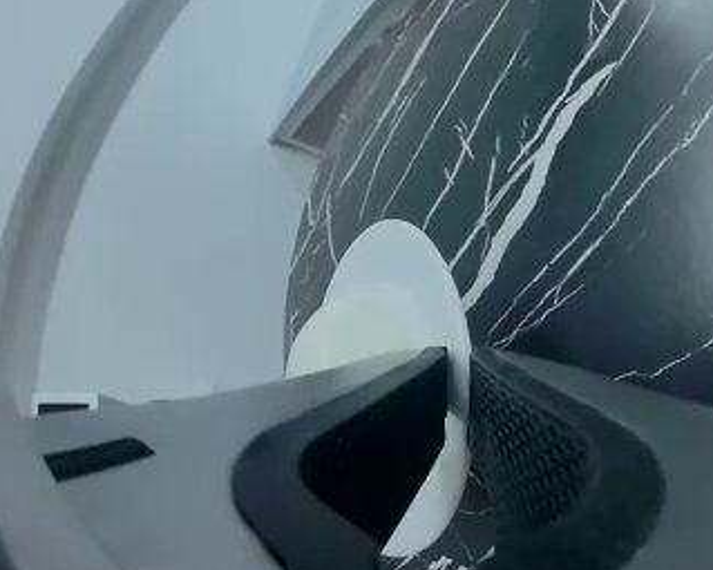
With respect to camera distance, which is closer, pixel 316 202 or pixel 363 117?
pixel 363 117

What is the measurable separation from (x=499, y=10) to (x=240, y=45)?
140.3cm

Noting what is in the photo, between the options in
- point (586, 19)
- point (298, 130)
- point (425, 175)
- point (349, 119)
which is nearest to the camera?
point (586, 19)

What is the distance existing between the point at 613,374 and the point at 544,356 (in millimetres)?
43

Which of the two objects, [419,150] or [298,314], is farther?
[298,314]

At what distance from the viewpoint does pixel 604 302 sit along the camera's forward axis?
0.489ft

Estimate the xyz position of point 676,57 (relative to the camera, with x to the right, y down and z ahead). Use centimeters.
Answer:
(17.5, -11.9, 10.2)

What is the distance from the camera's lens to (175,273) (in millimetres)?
1202

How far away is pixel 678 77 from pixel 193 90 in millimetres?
1499

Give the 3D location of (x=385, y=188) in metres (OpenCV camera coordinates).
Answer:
(0.032, -0.112, 0.394)

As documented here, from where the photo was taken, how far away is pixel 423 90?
1.169 ft

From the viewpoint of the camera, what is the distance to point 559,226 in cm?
17.7

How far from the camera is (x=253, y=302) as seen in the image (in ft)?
4.360

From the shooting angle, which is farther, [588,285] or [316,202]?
[316,202]

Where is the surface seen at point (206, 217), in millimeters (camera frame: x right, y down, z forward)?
(-552, -218, 1245)

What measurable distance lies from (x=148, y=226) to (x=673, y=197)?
136.6 cm

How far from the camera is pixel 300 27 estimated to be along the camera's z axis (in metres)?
1.358

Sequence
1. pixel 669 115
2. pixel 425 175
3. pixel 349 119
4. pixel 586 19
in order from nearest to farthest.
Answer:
pixel 669 115 → pixel 586 19 → pixel 425 175 → pixel 349 119

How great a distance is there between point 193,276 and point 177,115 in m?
0.589

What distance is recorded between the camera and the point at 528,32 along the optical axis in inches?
8.26

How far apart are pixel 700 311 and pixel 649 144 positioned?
94 mm

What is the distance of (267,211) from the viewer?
134.7 centimetres

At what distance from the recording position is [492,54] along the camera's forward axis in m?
0.249
